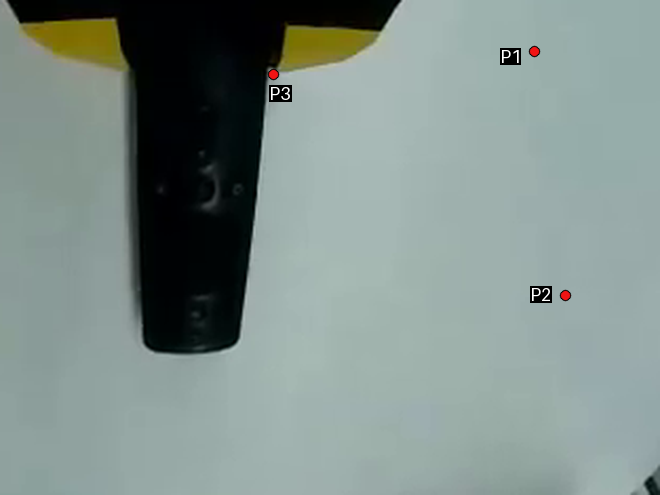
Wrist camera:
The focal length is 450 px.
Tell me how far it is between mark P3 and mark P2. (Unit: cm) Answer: 19.7 cm
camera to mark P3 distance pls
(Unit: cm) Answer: 13.3 cm
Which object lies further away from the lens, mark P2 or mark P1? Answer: Mark P2
